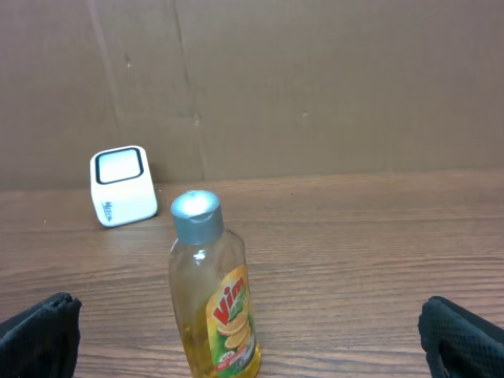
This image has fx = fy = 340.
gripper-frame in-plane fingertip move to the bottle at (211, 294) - 3.1 centimeters left, 8.3 centimeters down.
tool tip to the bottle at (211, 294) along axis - 10.0 centimeters.
